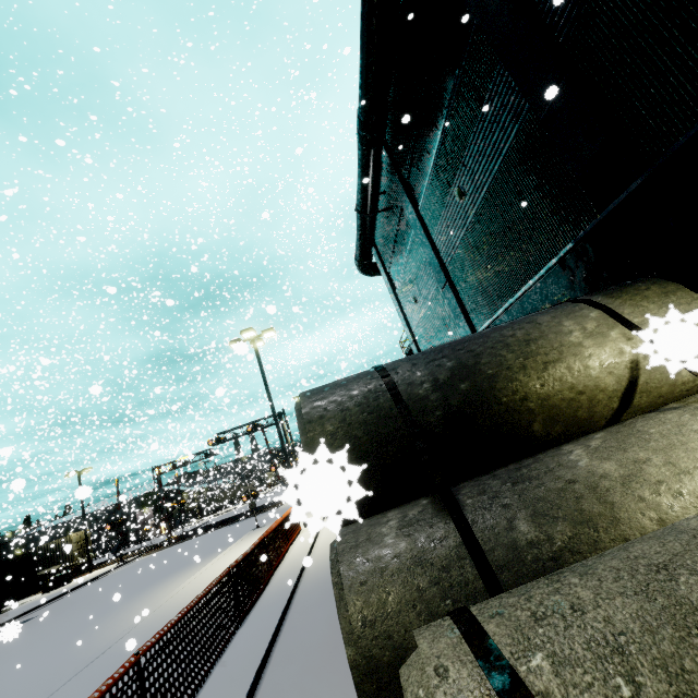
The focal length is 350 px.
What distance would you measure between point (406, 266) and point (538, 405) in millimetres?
15571

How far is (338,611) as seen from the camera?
2967 millimetres

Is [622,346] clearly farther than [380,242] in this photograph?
No

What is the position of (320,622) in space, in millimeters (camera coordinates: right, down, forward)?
(-535, 5055, 6457)

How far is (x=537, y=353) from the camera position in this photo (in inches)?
175

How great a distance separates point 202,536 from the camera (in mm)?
33906

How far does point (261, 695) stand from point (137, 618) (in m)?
6.93

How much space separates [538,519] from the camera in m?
3.11

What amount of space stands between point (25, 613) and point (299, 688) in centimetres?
2944

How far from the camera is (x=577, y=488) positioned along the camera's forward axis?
10.7 ft

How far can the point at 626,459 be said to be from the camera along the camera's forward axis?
3.39 m

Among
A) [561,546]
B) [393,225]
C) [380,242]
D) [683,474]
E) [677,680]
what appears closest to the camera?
[677,680]

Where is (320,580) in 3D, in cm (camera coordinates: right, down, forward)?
(-72, 579, 872)

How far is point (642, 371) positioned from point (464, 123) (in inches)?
341

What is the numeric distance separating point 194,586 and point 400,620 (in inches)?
508

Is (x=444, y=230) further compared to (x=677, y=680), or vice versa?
(x=444, y=230)

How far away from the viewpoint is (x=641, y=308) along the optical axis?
183 inches

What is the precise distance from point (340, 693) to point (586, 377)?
495cm

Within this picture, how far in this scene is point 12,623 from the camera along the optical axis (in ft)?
11.3

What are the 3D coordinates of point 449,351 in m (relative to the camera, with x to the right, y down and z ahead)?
(1.38, 0.04, 4.78)

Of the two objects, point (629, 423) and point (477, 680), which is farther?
point (629, 423)

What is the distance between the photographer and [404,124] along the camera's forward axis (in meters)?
13.6

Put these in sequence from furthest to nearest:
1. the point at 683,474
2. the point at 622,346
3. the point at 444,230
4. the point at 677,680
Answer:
1. the point at 444,230
2. the point at 622,346
3. the point at 683,474
4. the point at 677,680
